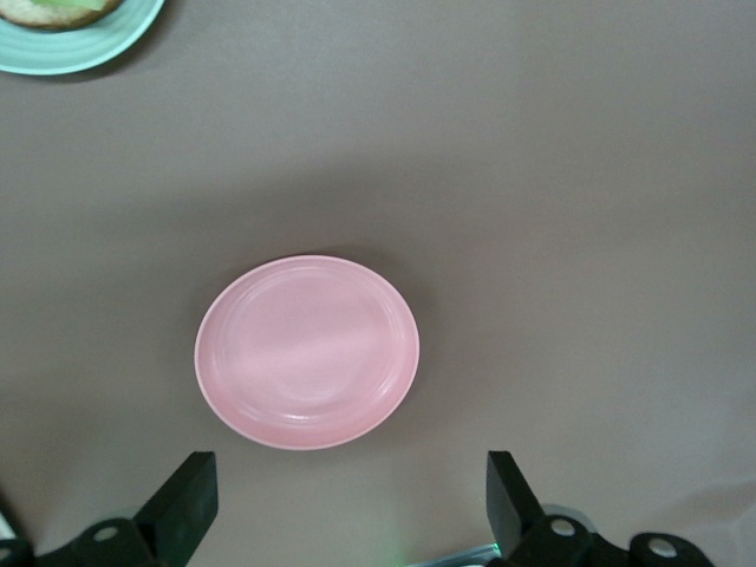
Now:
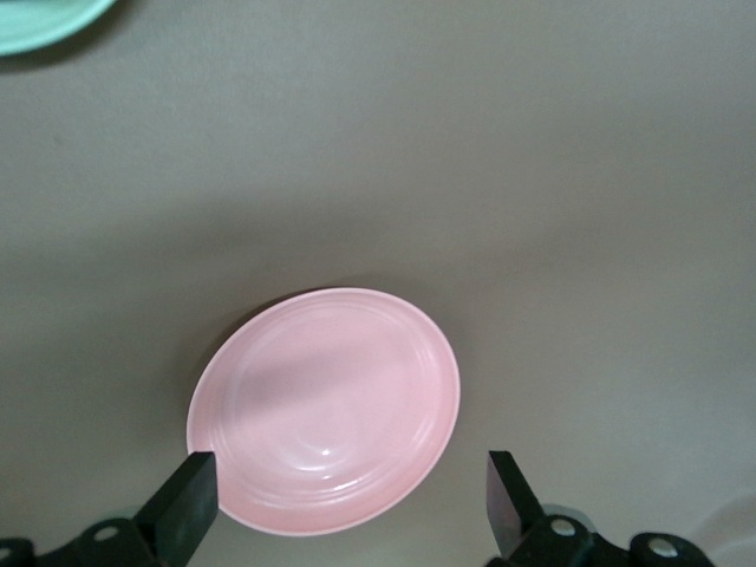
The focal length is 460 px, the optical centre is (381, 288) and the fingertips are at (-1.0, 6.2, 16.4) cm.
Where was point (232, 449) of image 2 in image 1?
[232, 374]
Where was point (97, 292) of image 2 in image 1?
[132, 246]
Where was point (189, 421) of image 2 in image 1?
[196, 351]
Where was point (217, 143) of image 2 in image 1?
[225, 134]
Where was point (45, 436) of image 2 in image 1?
[93, 348]
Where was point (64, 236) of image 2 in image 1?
[110, 203]
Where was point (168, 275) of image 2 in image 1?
[184, 236]
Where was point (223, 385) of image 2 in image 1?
[223, 325]
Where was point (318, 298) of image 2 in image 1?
[301, 262]
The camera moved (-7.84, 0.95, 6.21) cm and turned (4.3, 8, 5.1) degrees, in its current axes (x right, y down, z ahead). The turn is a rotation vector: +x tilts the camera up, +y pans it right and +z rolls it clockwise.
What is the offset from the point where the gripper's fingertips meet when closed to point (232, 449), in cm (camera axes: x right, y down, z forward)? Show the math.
In image 1: (232, 374)
Lens distortion: small
With the camera's turn undone = (232, 374) rotated by (-4.3, -8, -5.1) degrees = (164, 433)
Disparity in x = 164 - 232 = -68 px
Pixels from centre = 164 - 381 = -217 px
Depth = (focal length * move right - pixels from centre * move ahead) / disparity = (460 * (-7.84) - (-217) * 6.21) / (-68) = (-3606.4 - (-1347.57)) / (-68) = -2258.83 / (-68) = 33.2 cm
Right of the camera = (x - centre x) * depth / focal length = (232 - 381) * 33.2 / 460 = -10.8 cm
Down from the camera = (y - centre y) * depth / focal length = (449 - 288) * 33.2 / 460 = 11.6 cm
From the fingertips = (right, down, depth) - fingertips = (-10.8, 11.6, 33.2) - (-1.0, 6.2, 16.4) = (-9.8, 5.4, 16.8) cm
Between the fingers? no
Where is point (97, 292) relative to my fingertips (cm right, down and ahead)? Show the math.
In image 1: (132, 246)
Lens distortion: small
With the camera's turn undone = (132, 246) rotated by (-4.3, -8, -5.1) degrees = (41, 306)
Disparity in x = 41 - 97 = -56 px
Pixels from centre = 41 - 381 = -340 px
Depth = (focal length * move right - pixels from centre * move ahead) / disparity = (460 * (-7.84) - (-340) * 6.21) / (-56) = (-3606.4 - (-2111.4)) / (-56) = -1495 / (-56) = 26.7 cm
Right of the camera ~ -16.7 cm
Down from the camera ~ 0.2 cm
From the fingertips = (right, down, depth) - fingertips = (-16.7, 0.2, 26.7) - (-1.0, 6.2, 16.4) = (-15.7, -6.0, 10.3) cm
Between the fingers? no
